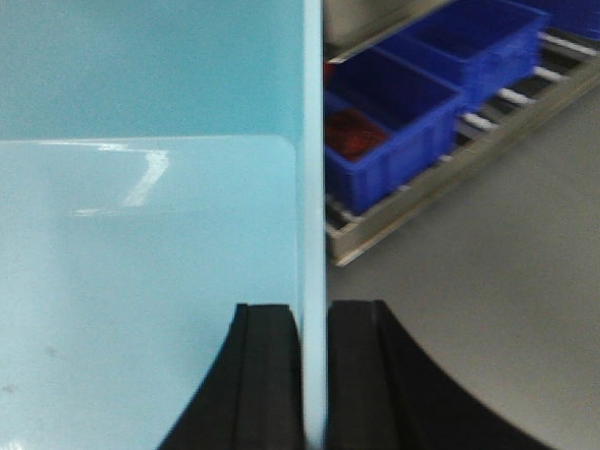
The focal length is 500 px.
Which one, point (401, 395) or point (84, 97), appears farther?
point (84, 97)

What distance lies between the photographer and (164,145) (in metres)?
0.242

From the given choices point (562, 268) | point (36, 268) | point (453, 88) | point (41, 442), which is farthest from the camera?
point (453, 88)

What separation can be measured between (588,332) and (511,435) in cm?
117.0

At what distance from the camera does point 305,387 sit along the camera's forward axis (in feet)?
0.320

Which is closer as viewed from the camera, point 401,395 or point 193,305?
point 401,395

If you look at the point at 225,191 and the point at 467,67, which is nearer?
the point at 225,191

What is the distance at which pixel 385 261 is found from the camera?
1277mm

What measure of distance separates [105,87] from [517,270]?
112.4 centimetres

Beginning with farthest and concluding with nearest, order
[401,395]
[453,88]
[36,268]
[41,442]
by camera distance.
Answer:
[453,88] > [36,268] > [41,442] > [401,395]

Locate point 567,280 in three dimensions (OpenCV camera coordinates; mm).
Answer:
(604, 125, 1143)

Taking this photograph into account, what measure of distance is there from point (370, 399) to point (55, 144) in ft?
0.690

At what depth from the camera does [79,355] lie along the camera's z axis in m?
0.219

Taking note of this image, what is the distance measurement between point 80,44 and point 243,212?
10.4cm

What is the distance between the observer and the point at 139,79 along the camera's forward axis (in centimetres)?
23.1

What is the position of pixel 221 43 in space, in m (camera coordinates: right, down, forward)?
(-0.036, -0.083, 0.227)

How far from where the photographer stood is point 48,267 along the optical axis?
0.236m

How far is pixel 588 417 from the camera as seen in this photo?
3.429ft

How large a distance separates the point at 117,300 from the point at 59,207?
0.051m

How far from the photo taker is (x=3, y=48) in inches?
8.82

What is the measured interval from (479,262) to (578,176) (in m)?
0.508

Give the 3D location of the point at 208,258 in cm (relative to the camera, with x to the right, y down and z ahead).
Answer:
(-4.3, 1.5, 23.7)

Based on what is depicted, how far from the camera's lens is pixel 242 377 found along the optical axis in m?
0.092
